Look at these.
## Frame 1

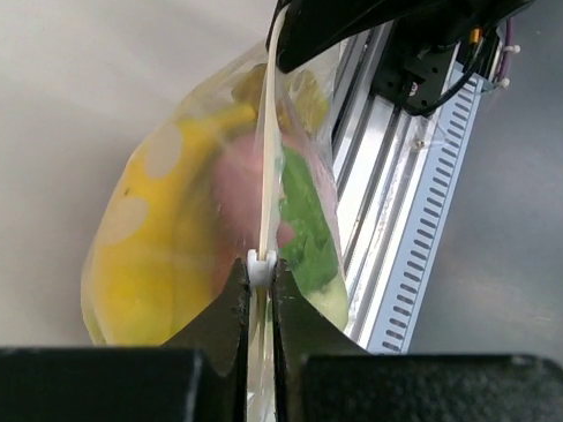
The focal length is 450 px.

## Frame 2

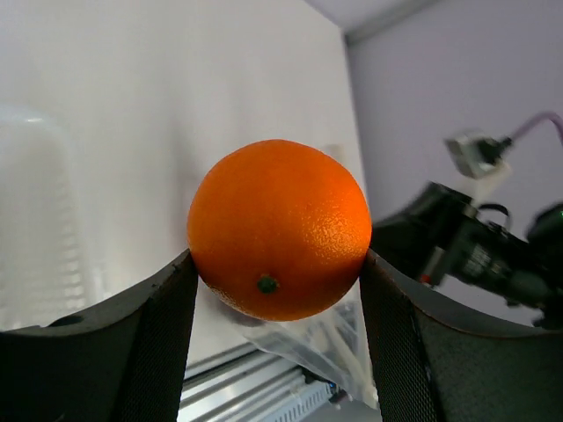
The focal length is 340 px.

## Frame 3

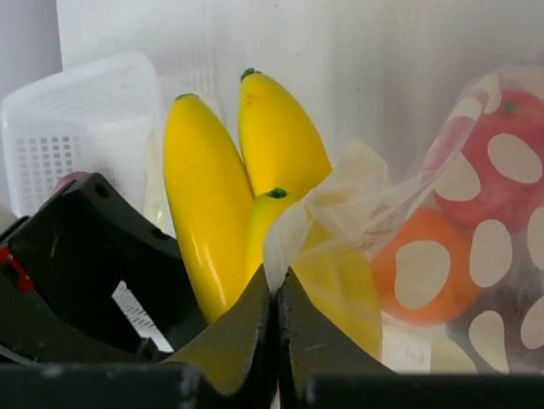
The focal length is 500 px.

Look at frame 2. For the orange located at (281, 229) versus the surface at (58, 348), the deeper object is the orange located at (281, 229).
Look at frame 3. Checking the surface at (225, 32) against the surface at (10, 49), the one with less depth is the surface at (225, 32).
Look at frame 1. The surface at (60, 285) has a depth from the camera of 34 cm.
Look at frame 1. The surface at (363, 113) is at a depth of 44 cm.
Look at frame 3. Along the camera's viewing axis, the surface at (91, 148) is 62 cm out.
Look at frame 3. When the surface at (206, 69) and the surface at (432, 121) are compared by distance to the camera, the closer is the surface at (432, 121).
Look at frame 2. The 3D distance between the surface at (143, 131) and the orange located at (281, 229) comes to 39 cm.
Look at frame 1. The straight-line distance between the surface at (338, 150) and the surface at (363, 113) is 5 cm.
